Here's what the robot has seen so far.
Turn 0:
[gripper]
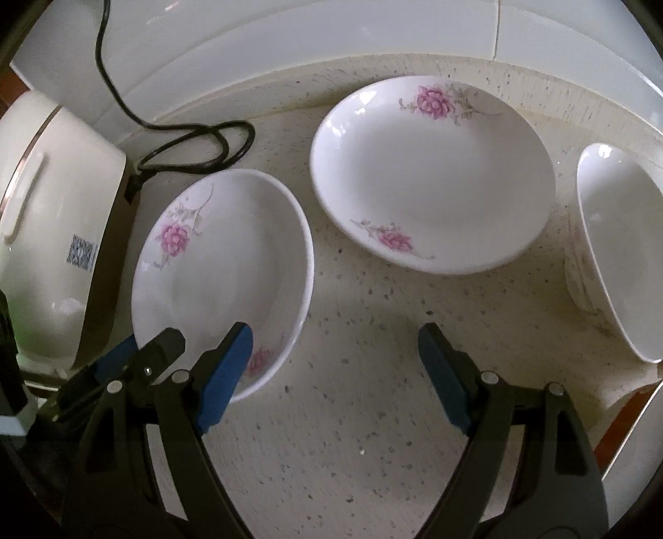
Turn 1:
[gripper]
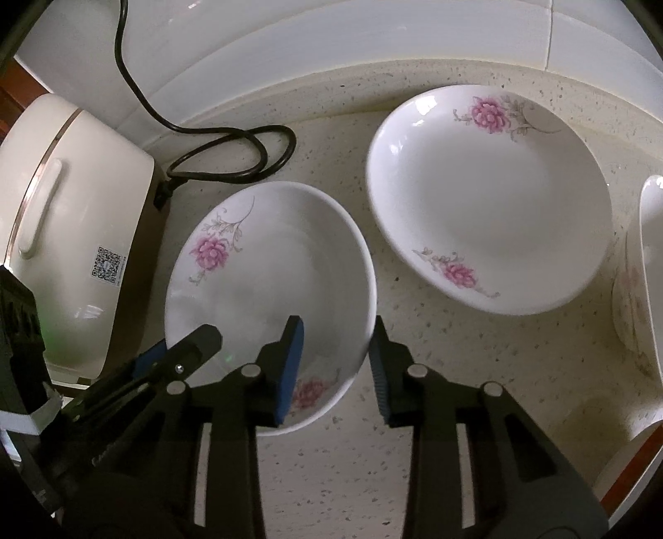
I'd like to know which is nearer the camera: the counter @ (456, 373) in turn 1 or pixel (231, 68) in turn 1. counter @ (456, 373) in turn 1
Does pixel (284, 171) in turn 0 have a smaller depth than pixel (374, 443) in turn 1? No.
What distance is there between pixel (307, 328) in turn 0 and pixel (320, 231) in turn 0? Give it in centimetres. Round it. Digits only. 5
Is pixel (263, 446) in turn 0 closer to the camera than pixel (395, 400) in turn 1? No.
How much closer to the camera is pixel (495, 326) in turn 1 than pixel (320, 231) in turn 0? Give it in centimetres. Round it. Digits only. 5
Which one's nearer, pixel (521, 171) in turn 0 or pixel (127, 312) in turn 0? pixel (521, 171) in turn 0
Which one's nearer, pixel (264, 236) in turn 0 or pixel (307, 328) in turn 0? pixel (307, 328) in turn 0
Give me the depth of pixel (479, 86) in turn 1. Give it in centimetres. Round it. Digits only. 11
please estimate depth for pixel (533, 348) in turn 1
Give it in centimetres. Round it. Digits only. 8
